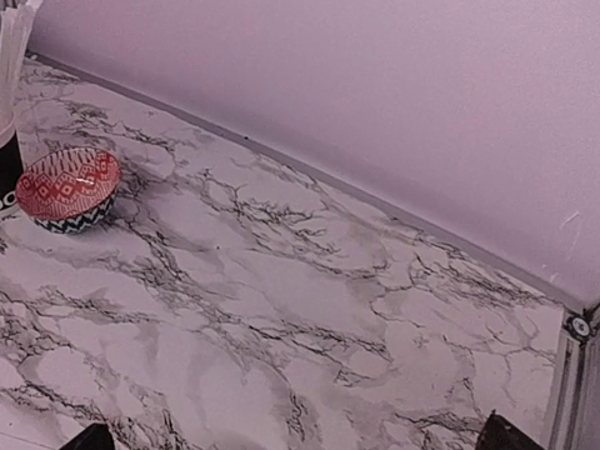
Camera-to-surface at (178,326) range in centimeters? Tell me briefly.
The surface at (178,326) sits 36.4 centimetres from the camera.
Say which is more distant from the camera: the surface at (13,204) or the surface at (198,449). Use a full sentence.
Checking the surface at (13,204) against the surface at (198,449), the farther from the camera turns out to be the surface at (13,204).
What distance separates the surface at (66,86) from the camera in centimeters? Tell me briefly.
The depth at the surface at (66,86) is 65.2 centimetres.
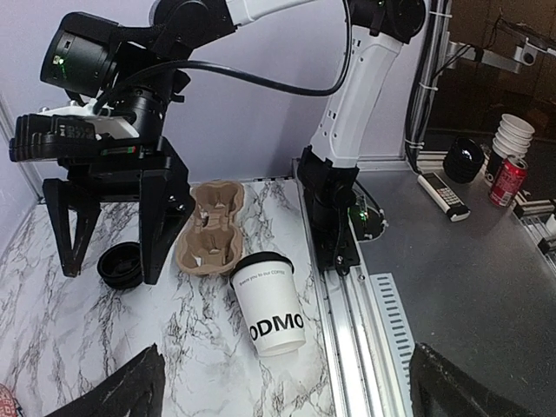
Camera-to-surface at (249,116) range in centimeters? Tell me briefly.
The surface at (249,116) sits 59.9 centimetres from the camera.
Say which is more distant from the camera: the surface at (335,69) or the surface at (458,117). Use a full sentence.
Checking the surface at (335,69) against the surface at (458,117), the farther from the camera turns out to be the surface at (458,117).
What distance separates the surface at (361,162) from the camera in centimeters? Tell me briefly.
The depth at the surface at (361,162) is 67.2 centimetres.
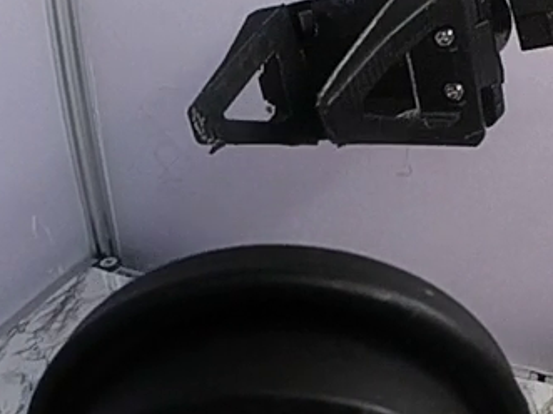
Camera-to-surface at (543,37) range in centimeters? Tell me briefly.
The surface at (543,37) sits 25.7 centimetres from the camera.
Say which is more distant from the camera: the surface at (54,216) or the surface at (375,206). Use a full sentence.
Checking the surface at (54,216) against the surface at (375,206), the farther from the camera turns out to be the surface at (54,216).
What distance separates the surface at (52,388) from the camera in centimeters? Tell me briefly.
The depth at the surface at (52,388) is 7.4 centimetres.
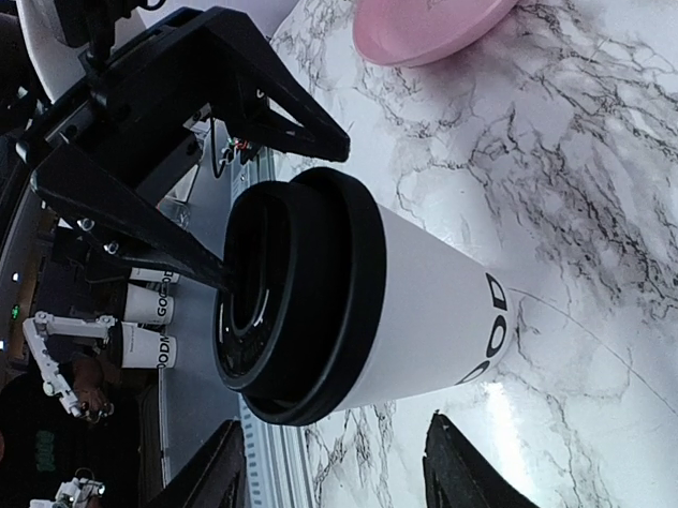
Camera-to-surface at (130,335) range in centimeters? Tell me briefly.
The surface at (130,335) sits 57.8 centimetres from the camera.
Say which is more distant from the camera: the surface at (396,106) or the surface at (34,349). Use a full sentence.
Checking the surface at (396,106) against the surface at (34,349), the farther from the camera turns out to be the surface at (34,349).
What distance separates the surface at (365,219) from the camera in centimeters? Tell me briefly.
The depth at the surface at (365,219) is 9.8 centimetres.
